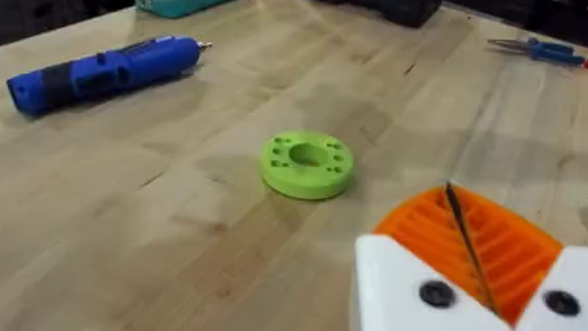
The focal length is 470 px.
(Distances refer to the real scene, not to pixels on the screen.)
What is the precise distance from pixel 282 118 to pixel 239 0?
38.3 centimetres

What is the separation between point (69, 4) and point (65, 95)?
1610mm

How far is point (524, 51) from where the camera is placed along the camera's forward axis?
781mm

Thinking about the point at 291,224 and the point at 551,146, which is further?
the point at 551,146

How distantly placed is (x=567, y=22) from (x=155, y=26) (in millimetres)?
1172

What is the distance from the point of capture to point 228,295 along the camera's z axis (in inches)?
13.22

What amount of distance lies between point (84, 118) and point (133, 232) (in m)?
0.179

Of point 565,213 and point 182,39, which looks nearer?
point 565,213

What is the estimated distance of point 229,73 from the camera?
1.996 ft

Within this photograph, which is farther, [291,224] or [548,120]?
[548,120]

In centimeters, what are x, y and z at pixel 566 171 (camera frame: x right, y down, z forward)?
(30.4, 0.6, 50.0)

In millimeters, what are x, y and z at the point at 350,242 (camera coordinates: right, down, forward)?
(47, 64, 385)

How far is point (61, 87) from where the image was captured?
1.601ft

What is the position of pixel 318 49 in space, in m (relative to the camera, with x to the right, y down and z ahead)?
(0.037, -0.170, 0.698)

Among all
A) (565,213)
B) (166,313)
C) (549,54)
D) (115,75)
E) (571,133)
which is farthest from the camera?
(549,54)

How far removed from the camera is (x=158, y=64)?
0.548 metres

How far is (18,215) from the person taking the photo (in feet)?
1.257

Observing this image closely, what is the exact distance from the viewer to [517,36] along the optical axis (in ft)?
2.757

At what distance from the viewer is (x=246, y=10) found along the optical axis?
79.2cm

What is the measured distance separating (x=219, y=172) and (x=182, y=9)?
0.388m

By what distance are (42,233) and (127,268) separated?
0.075 metres

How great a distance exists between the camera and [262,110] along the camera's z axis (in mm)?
543

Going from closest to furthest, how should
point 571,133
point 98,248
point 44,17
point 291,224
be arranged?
point 98,248
point 291,224
point 571,133
point 44,17
